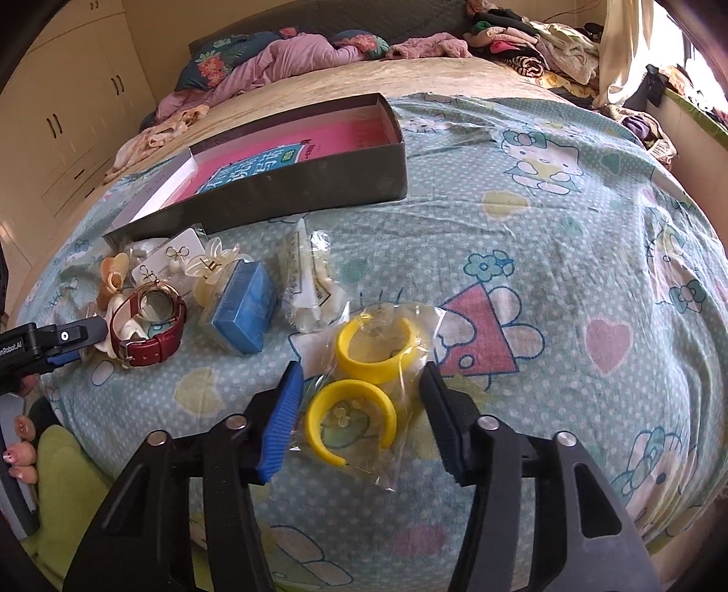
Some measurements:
Seen from the camera, the red-strapped watch at (148, 328) lies further off than the blue box at (244, 310) by about 1.4 inches.
The segment joining the bedspread at (569, 255) and pixel (510, 158) has a length of 4.7 inches.
The range from the camera to the dark box at (296, 187) is 6.8 inches.
